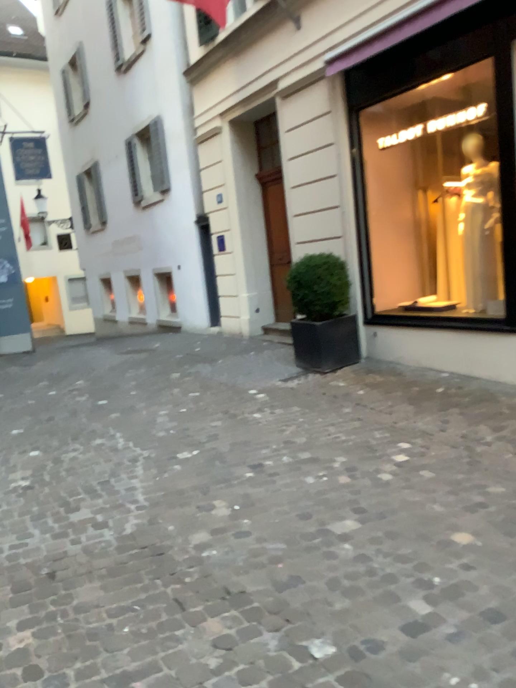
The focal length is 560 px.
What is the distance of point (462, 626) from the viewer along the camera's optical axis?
218 centimetres

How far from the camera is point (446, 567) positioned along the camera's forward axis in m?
2.59

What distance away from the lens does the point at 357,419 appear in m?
4.94

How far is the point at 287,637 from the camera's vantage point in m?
2.15

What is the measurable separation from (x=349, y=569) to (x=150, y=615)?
908 millimetres

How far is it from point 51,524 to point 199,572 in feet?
3.40

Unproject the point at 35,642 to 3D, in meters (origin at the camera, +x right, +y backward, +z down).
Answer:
(-0.85, -2.17, 1.18)

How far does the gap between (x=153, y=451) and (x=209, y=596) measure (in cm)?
198

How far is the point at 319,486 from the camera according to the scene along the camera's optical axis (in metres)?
3.54

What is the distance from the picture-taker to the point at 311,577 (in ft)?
8.33

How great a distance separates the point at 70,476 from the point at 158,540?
121cm

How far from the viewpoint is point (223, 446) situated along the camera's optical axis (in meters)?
4.38

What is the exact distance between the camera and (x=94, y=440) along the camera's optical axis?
4.61m

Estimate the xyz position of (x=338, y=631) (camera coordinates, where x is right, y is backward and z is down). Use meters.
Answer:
(0.31, -2.17, 1.13)

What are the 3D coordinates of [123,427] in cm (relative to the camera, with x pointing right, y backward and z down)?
(-118, -498, 80)

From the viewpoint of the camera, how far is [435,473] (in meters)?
3.69
